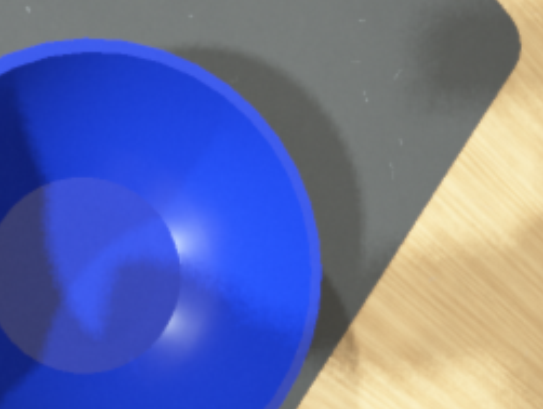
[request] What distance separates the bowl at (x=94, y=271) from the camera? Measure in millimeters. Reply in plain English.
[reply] The camera sees the bowl at (x=94, y=271) at a depth of 171mm.
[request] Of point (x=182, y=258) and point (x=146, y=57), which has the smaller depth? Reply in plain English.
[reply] Between point (x=182, y=258) and point (x=146, y=57), the one more in the foreground is point (x=146, y=57).
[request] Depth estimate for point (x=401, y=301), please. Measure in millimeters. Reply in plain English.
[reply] By my estimate, point (x=401, y=301) is 227mm from the camera.
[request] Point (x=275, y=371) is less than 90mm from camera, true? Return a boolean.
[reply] False
